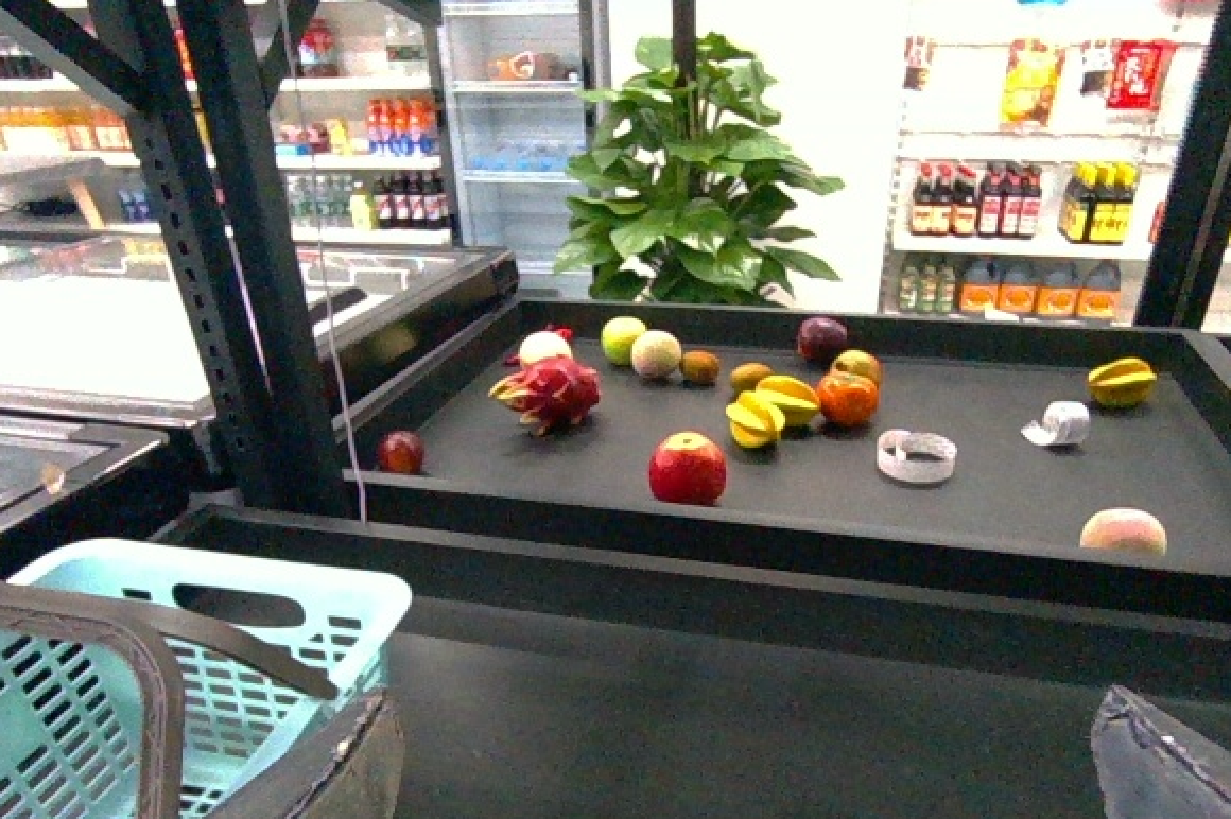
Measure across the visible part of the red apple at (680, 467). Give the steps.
Real span: about 8.9 cm
Edges: (650, 467), (724, 467)
Span in pixels = 724 - 650 = 74 px
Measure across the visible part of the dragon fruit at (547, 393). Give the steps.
Real span: about 9.8 cm
Edges: (532, 364), (563, 425)
Span in pixels = sqrt((563 - 532)^2 + (425 - 364)^2) = 68 px
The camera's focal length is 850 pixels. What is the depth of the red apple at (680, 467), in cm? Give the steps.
Depth = focal length * real span / span in pixels = 850 * 8.9 / 74 = 102.2 cm
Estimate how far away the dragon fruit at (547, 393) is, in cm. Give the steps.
Depth = focal length * real span / span in pixels = 850 * 9.8 / 68 = 122.5 cm
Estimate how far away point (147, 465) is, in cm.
86.3
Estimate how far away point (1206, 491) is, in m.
1.03
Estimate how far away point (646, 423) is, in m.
1.26
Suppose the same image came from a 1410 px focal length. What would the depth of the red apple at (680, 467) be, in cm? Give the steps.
Depth = focal length * real span / span in pixels = 1410 * 8.9 / 74 = 169.6 cm
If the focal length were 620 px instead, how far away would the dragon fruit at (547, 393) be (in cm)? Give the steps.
Depth = focal length * real span / span in pixels = 620 * 9.8 / 68 = 89.4 cm
